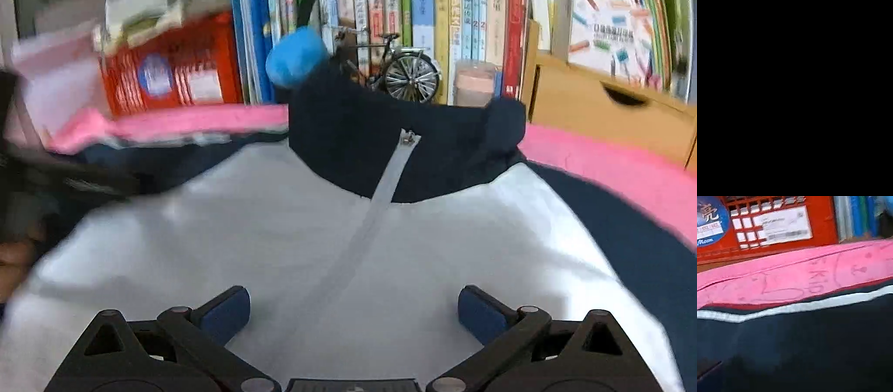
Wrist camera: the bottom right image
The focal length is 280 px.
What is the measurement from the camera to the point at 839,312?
0.201 m

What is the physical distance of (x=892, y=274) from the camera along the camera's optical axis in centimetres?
24.4

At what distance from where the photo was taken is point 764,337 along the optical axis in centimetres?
19.7

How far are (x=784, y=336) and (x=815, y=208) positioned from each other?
0.602 ft

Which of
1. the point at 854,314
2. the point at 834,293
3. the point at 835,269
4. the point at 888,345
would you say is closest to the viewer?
the point at 888,345

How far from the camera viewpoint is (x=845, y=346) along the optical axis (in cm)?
17.3

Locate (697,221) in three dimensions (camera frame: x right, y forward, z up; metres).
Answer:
(-0.134, 0.355, 0.099)

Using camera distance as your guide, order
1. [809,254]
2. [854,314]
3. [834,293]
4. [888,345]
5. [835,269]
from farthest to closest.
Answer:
[809,254] > [835,269] > [834,293] > [854,314] > [888,345]

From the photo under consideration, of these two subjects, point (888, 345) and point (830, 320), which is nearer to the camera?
point (888, 345)

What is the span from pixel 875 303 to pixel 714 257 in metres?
0.256

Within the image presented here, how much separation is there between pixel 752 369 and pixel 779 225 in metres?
0.211

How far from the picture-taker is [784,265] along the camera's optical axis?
0.985 ft

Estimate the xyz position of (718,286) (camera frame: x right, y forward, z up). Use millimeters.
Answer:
(-85, 304, 8)

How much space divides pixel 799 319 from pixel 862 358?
6.2cm

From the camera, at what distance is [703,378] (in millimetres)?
109

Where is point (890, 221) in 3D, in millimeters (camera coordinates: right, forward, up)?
(116, 321, 90)

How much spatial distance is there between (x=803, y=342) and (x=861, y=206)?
8.31 inches

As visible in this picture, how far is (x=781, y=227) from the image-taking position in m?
0.338

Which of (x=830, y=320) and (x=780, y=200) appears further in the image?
(x=780, y=200)

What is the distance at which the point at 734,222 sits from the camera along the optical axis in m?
0.347

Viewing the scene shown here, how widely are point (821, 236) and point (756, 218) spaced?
8.3 centimetres

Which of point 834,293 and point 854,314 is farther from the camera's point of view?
point 834,293

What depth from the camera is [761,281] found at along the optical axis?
0.289 m
